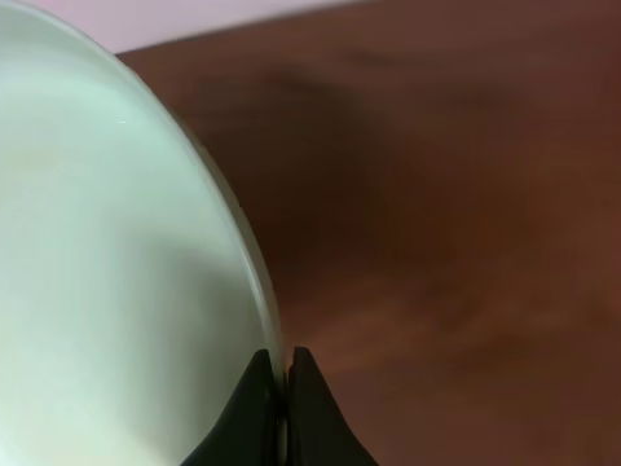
<question>How far does the camera sit from the plate located at x=36, y=246? A rough figure will do.</question>
<answer>The depth is 109 millimeters.</answer>
<question>How far does the camera sit from the spot at x=192, y=109? A rough figure will do.</question>
<answer>The depth is 392 millimeters.</answer>
<question>How far does the camera sit from the spot at x=466, y=278? A rough figure will do.</question>
<answer>The depth is 322 millimeters.</answer>
<question>How far does the camera sit from the spot at x=214, y=366? A rough figure will do.</question>
<answer>The depth is 101 millimeters.</answer>
<question>How far does the camera sit from the spot at x=610, y=44? A rough figure will do.</question>
<answer>The depth is 390 millimeters.</answer>
<question>How far does the camera sit from the spot at x=365, y=404? A rough figure will do.</question>
<answer>The depth is 292 millimeters.</answer>
